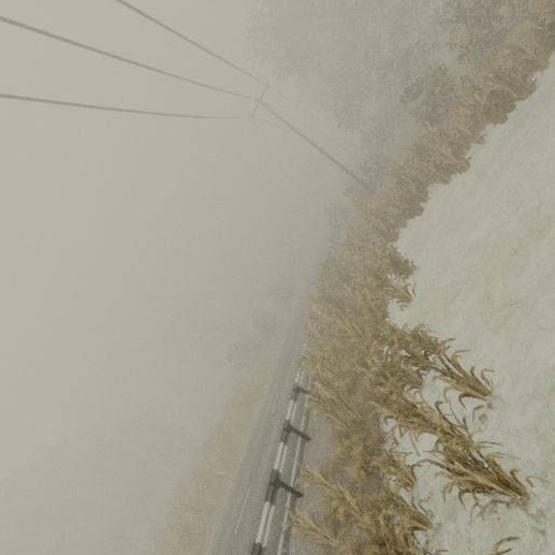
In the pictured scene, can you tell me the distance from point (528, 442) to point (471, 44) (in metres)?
19.1

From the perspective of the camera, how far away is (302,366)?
11.6m

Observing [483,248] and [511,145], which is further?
[511,145]

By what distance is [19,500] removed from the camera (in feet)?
111

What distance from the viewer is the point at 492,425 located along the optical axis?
237 inches

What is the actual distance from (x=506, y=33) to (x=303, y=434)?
67.1ft

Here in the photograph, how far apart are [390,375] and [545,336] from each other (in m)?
3.05

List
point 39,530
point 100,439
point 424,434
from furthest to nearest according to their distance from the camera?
point 100,439, point 39,530, point 424,434

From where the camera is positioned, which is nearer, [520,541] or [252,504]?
[520,541]

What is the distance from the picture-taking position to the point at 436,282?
11.3m

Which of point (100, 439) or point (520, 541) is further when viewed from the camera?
point (100, 439)

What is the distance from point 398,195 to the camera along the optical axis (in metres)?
15.5

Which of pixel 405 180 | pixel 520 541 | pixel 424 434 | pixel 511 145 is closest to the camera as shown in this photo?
pixel 520 541

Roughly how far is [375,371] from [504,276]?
12.4 feet

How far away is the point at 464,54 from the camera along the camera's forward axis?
18.5 meters

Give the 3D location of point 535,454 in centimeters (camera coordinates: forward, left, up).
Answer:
(503, -376, -260)

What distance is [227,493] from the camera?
17.2 m

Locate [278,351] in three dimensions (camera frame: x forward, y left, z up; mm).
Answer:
(28548, -62, -6259)

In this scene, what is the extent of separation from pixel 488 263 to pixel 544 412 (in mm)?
4761

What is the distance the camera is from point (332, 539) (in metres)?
6.53
